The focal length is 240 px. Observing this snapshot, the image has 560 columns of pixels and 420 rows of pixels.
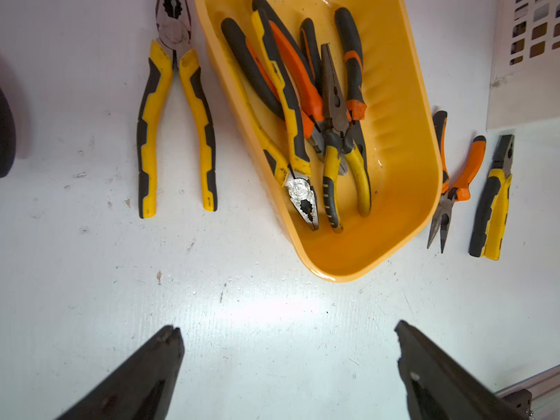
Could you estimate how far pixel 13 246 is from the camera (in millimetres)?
169

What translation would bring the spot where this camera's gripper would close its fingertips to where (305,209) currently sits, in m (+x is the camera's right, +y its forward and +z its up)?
(0.022, 0.130, 0.049)

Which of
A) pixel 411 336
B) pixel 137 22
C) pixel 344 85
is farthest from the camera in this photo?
pixel 344 85

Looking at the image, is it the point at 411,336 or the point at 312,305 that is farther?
the point at 312,305

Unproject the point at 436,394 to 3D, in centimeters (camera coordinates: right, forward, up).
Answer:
(4.7, 7.0, -5.2)

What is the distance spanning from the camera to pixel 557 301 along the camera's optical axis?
0.461 meters

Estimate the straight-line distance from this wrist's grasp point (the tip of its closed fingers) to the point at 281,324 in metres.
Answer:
0.166

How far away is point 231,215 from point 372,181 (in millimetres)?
163

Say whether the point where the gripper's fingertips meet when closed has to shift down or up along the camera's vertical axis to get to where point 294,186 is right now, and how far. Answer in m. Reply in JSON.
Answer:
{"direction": "up", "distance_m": 0.070}

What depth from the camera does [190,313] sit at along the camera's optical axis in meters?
0.215

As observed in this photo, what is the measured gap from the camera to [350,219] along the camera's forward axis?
260 mm

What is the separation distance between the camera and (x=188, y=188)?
205mm

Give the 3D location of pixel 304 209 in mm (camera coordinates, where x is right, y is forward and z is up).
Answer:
(24, 226, 1)

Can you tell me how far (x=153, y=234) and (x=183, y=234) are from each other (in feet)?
0.075

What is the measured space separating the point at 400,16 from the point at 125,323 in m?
0.331

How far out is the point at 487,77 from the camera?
0.326m

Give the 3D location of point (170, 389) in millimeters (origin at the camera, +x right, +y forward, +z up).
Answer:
(-41, 90, -63)

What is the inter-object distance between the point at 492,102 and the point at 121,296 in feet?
1.643

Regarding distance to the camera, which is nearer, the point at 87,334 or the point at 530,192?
the point at 87,334

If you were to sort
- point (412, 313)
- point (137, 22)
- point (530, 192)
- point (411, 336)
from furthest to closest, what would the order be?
point (530, 192) > point (412, 313) > point (137, 22) > point (411, 336)

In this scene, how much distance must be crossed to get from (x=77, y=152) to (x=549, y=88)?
497 mm

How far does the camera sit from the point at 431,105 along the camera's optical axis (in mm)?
294

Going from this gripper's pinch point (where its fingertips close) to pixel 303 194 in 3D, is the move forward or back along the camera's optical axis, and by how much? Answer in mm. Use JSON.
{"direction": "forward", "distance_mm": 124}

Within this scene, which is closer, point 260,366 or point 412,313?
point 260,366

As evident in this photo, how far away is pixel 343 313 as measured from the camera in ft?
0.906

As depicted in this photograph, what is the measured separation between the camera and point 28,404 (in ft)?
0.595

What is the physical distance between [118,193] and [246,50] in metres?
0.146
